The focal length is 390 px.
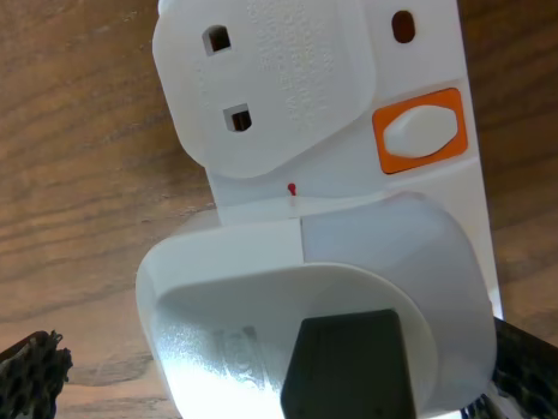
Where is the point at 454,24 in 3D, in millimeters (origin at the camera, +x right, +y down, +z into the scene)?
(38, -40, 89)

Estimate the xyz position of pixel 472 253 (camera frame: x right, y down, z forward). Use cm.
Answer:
(3.3, 0.8, 7.1)

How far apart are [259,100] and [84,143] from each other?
0.073 meters

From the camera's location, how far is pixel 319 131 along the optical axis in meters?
0.091

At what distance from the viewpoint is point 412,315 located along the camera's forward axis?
2.65 inches

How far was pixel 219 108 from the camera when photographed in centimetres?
9.2

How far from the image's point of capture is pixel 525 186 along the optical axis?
11.6 centimetres

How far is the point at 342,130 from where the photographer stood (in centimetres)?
9.1

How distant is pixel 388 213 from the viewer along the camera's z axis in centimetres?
7.4

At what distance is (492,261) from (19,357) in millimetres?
112

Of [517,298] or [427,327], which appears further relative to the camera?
[517,298]

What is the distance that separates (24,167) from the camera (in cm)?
13.3

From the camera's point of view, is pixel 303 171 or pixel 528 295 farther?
pixel 528 295

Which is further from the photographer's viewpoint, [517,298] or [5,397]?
[517,298]

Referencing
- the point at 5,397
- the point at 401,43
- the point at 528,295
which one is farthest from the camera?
the point at 528,295

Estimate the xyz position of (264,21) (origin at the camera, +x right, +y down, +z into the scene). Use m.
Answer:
(-0.003, -0.042, 0.086)

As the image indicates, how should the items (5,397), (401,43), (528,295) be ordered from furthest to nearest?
1. (528,295)
2. (401,43)
3. (5,397)

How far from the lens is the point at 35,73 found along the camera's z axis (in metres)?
0.123

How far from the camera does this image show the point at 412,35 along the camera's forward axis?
8.8cm

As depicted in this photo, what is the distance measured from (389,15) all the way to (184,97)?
4.9 centimetres

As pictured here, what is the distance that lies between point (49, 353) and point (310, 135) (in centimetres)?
7.7

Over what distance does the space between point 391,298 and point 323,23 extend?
0.058 meters

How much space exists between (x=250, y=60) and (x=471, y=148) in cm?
5.6
